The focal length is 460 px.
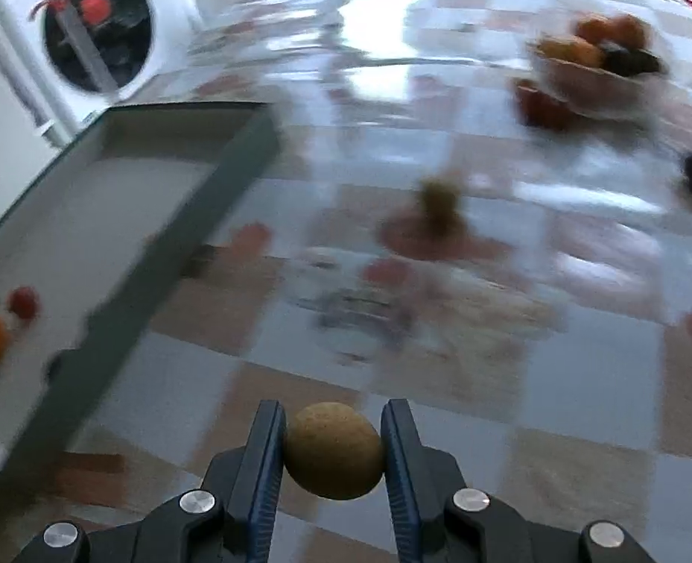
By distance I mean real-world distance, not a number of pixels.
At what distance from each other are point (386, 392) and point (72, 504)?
0.563 ft

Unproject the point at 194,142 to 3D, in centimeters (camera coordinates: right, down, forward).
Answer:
(-12.6, -11.7, 35.7)

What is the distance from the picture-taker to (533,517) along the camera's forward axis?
14.9 cm

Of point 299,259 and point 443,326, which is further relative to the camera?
point 299,259

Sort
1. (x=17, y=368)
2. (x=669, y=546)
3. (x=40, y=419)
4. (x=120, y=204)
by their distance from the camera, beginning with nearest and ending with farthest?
(x=669, y=546)
(x=40, y=419)
(x=17, y=368)
(x=120, y=204)

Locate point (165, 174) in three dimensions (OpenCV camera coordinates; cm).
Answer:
(-14.2, -8.6, 33.7)

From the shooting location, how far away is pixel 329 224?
0.874 feet

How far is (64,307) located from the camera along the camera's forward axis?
0.27m

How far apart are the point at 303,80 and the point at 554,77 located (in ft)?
0.72

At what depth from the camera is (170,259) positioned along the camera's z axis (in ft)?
0.83

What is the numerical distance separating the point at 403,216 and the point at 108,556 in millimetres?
226

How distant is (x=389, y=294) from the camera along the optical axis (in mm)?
228

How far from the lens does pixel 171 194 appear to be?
1.043 ft

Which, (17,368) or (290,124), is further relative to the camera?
(290,124)

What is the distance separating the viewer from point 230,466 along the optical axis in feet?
0.29

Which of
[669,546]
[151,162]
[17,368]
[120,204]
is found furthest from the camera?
[151,162]

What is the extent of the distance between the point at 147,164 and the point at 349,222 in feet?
0.67

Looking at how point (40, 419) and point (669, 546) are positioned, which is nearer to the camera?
point (669, 546)

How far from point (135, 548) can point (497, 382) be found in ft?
0.53

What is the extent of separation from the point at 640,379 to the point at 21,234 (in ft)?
1.51

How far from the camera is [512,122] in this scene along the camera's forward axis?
293mm

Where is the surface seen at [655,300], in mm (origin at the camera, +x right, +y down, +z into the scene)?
(155, 8, 191)

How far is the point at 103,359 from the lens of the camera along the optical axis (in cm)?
22.2
